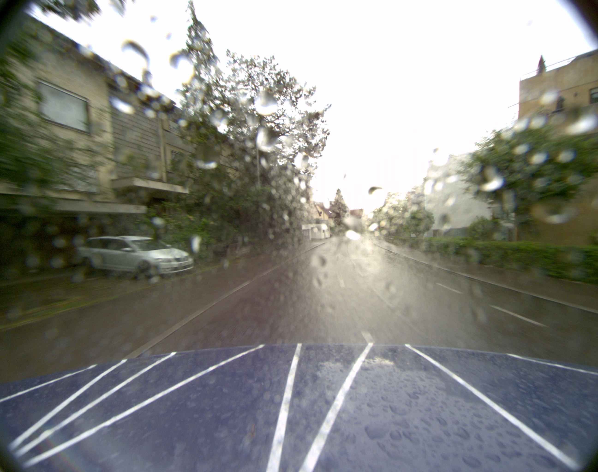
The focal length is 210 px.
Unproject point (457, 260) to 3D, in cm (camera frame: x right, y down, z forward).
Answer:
(825, 115, 1100)

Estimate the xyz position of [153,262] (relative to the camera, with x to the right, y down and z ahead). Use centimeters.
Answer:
(-515, 86, 735)

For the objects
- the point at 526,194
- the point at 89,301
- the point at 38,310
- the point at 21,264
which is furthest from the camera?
the point at 21,264

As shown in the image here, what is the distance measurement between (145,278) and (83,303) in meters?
1.90

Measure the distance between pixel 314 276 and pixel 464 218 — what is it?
24.2 meters

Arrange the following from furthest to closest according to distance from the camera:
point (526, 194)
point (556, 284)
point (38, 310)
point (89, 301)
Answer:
point (526, 194) → point (556, 284) → point (89, 301) → point (38, 310)

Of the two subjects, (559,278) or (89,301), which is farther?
(559,278)

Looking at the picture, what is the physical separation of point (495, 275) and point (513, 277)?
3.04ft

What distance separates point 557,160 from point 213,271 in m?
13.4

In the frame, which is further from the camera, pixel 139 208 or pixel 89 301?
pixel 139 208

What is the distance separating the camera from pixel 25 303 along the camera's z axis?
5379mm

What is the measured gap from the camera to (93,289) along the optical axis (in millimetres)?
6647

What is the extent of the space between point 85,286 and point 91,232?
462cm

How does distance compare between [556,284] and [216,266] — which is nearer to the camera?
[556,284]

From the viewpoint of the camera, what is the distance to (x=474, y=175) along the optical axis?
25.4ft

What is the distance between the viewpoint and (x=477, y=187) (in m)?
9.67

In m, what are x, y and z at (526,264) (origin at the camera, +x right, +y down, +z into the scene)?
(7.54, 0.87, 6.99)

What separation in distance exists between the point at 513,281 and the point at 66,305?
1352 cm

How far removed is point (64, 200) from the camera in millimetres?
9104

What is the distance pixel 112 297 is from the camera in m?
5.82

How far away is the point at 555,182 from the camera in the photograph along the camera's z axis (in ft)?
21.7

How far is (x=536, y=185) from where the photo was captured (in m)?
7.35

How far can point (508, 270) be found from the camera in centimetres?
793
